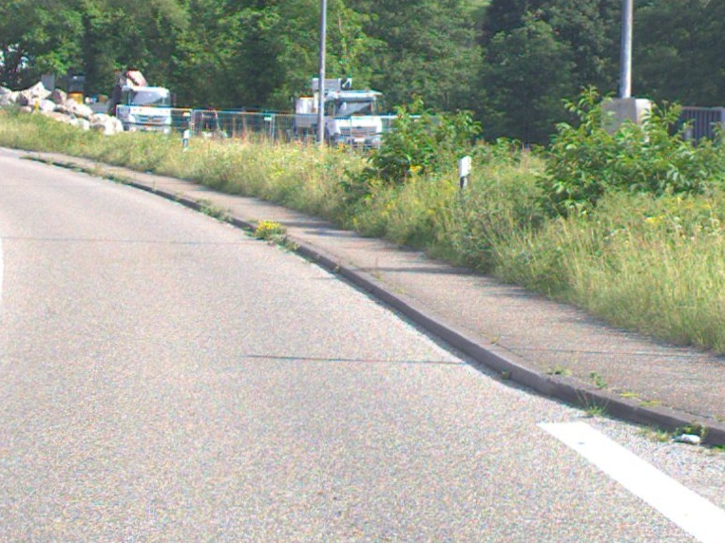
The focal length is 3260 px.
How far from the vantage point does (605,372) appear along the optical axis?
20.1 meters

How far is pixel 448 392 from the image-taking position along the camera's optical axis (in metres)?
20.0

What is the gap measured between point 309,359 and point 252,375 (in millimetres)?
1695

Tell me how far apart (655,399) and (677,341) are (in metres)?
4.21

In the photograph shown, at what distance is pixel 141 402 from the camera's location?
63.5ft

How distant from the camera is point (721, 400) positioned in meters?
18.3

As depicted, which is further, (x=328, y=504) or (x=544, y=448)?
(x=544, y=448)

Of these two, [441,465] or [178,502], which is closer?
[178,502]

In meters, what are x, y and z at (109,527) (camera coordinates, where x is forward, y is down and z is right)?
(13.34, 1.04, -1.03)

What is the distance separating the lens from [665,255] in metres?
26.7

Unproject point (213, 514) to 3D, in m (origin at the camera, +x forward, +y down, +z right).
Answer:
(13.61, 1.01, -0.62)

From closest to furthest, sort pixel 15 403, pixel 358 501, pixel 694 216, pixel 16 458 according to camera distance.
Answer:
pixel 358 501, pixel 16 458, pixel 15 403, pixel 694 216

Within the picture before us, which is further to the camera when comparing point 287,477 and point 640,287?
point 640,287

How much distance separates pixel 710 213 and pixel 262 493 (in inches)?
539

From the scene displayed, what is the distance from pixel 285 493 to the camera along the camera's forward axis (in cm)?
1443

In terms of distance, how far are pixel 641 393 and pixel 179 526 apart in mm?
5749

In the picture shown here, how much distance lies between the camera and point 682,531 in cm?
1295

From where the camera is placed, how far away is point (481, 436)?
1709 cm

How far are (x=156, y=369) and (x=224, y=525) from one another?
877 cm

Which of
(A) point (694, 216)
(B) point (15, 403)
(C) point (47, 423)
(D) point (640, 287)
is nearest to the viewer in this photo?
(C) point (47, 423)

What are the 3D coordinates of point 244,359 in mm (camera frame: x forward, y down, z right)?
(22976, 612, -828)

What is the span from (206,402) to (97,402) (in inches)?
25.6

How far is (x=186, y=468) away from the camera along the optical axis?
15506 mm
